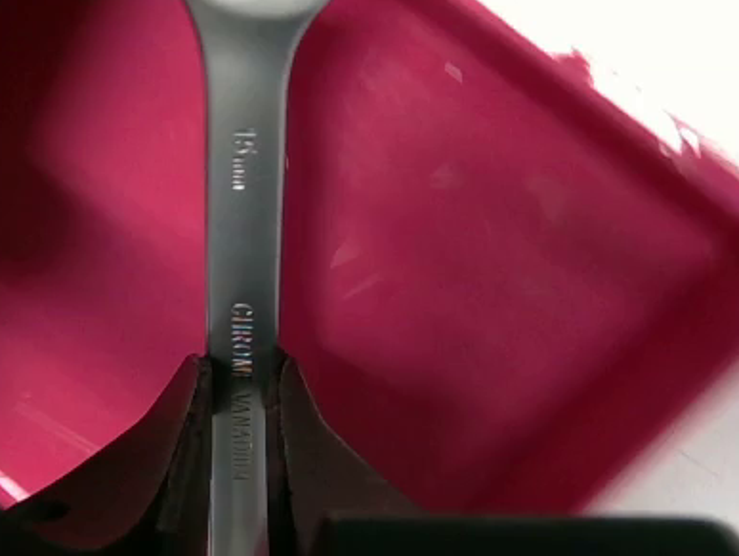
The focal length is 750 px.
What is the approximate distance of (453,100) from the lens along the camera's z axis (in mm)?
157

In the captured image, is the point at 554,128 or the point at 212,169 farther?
the point at 554,128

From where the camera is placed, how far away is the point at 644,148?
15.1 cm

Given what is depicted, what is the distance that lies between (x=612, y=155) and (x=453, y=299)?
42 millimetres

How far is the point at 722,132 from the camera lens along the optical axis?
0.491ft

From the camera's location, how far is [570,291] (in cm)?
15.9

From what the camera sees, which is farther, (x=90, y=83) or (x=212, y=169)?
(x=90, y=83)

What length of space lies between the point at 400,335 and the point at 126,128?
0.078 metres

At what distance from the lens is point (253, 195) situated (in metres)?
0.131

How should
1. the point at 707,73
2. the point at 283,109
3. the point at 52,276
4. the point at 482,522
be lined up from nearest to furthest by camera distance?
the point at 482,522
the point at 283,109
the point at 707,73
the point at 52,276

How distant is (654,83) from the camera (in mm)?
151

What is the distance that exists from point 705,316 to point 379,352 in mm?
65

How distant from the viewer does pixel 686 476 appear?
0.527 ft

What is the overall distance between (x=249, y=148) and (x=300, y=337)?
0.056m

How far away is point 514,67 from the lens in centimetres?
15.3

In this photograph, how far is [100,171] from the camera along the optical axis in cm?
16.9

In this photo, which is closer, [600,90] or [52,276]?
[600,90]

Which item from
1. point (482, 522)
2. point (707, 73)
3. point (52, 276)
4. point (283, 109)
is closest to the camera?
point (482, 522)

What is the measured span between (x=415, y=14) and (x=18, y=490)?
0.504 feet

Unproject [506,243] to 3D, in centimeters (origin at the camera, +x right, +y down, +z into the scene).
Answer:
(2.8, -0.7, 15.9)

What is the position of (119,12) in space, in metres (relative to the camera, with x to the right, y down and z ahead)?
(-0.056, -0.060, 0.163)

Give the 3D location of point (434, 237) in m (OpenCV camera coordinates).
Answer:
(0.013, -0.008, 0.162)

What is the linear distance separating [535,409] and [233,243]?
0.075 m
